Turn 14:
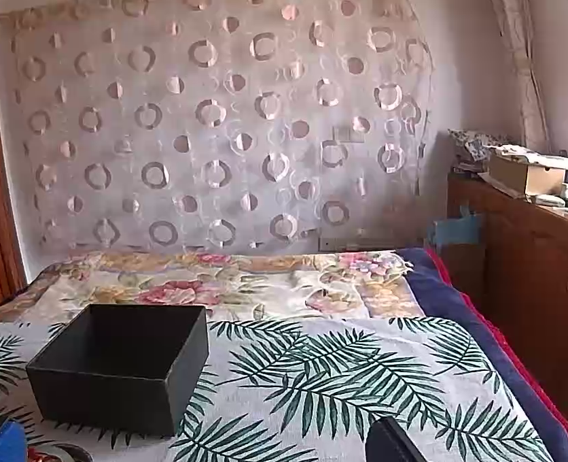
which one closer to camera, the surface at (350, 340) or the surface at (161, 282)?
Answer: surface at (350, 340)
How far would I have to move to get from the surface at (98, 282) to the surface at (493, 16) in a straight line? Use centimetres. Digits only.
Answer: 250
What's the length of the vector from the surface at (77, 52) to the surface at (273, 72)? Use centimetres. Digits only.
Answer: 105
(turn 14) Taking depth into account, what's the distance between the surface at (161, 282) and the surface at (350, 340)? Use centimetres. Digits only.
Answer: 105
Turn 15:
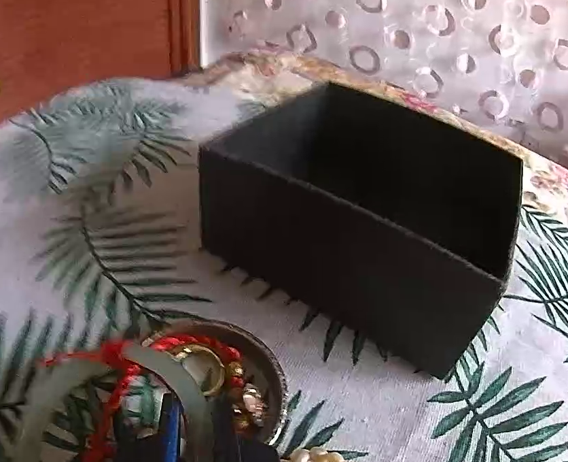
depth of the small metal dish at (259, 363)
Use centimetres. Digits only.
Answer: 15
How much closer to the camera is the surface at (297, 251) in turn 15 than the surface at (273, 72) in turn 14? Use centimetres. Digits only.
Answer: 189
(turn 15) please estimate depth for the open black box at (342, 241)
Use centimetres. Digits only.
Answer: 15
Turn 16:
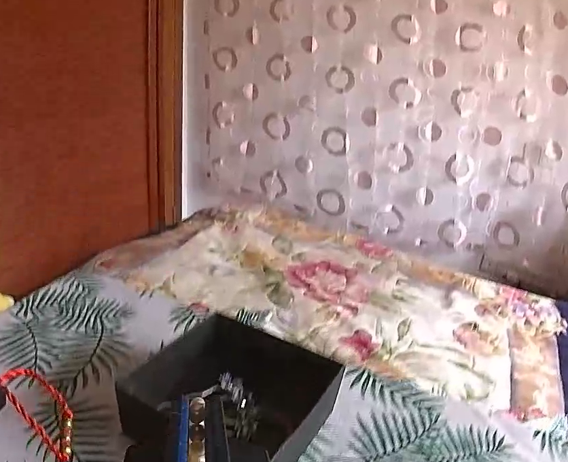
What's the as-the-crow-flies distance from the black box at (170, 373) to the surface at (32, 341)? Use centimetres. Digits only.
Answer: 18
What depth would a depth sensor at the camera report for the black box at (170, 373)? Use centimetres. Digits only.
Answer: 32
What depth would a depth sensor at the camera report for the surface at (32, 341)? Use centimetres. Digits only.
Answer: 37
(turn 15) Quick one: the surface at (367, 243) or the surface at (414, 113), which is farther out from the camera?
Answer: surface at (414, 113)
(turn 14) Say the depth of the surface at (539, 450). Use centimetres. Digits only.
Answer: 26
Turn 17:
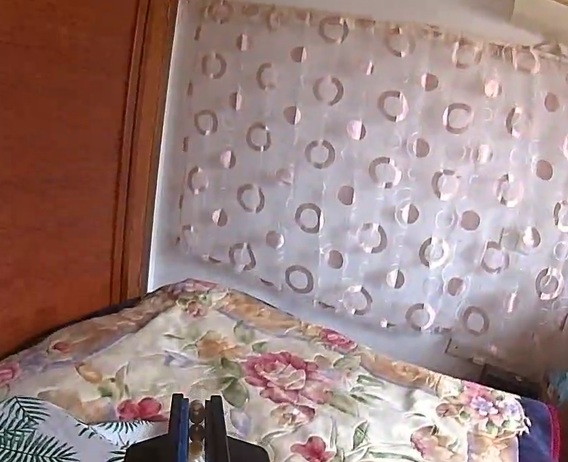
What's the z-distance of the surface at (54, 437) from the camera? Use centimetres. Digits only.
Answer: 38
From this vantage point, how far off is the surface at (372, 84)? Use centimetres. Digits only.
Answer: 190
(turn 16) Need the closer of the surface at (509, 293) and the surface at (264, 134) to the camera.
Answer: surface at (509, 293)
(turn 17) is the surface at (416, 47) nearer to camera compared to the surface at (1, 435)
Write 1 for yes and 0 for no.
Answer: 0
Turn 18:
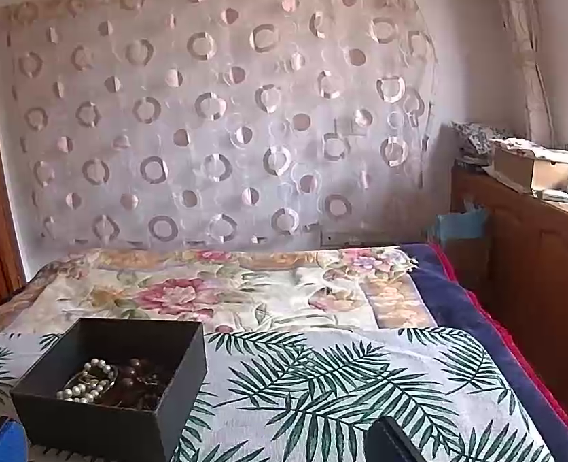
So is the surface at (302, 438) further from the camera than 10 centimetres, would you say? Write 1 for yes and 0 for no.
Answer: 1
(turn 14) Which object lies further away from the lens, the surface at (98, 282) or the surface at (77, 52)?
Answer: surface at (77, 52)
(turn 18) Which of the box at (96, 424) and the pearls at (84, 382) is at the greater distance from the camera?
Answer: pearls
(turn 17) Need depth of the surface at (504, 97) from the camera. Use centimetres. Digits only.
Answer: 170
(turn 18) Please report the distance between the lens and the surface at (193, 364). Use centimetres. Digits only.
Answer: 33
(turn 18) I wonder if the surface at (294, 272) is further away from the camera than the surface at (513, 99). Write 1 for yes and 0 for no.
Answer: 0
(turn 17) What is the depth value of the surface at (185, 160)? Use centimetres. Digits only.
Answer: 227
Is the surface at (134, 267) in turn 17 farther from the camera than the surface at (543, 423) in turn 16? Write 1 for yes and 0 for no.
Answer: 1
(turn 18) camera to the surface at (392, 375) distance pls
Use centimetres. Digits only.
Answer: 37
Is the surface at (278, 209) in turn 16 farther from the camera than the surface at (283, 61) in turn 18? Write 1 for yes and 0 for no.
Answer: 1
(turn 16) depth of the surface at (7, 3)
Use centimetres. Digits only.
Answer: 73
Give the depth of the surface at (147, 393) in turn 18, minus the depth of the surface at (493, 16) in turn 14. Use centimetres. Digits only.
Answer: -170
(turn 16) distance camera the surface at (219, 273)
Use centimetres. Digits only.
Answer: 114
